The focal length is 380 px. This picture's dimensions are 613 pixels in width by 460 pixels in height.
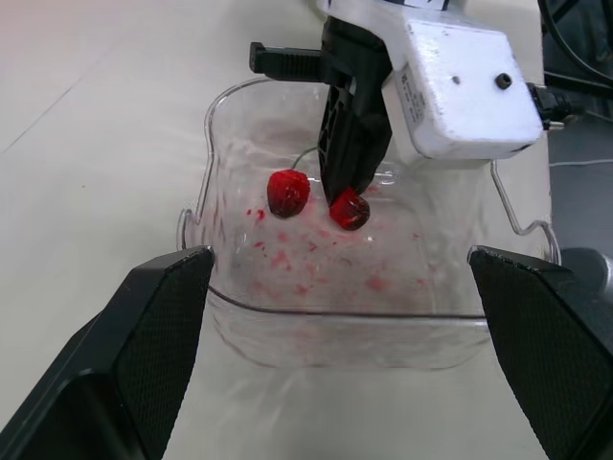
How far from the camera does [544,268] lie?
0.074 meters

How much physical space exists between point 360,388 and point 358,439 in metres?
0.023

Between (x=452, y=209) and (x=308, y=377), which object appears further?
(x=452, y=209)

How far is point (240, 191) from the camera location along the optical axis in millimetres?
256

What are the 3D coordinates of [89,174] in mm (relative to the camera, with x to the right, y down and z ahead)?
(-151, -38, 258)

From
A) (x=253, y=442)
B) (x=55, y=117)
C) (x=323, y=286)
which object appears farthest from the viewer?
(x=55, y=117)

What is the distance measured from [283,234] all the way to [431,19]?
0.494 feet

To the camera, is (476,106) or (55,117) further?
(55,117)

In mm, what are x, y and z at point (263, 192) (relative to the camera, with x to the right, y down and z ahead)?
(-30, -26, 257)

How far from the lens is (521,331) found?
0.252ft

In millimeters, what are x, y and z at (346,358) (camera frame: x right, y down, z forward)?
(20, 68, 200)

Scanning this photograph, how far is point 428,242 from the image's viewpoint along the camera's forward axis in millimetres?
244

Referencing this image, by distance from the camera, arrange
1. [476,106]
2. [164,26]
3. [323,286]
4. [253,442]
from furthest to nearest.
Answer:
[164,26] > [323,286] > [253,442] > [476,106]

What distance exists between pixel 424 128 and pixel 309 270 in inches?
5.34

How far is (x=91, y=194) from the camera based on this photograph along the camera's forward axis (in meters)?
0.249

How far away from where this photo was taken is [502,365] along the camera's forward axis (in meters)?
0.084

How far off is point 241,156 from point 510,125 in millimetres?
196

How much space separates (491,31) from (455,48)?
18 mm

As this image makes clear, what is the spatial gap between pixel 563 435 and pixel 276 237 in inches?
7.43

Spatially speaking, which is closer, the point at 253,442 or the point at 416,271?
the point at 253,442

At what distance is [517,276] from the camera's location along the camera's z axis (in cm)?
7.9

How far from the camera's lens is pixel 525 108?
0.111 m

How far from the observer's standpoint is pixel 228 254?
0.756ft
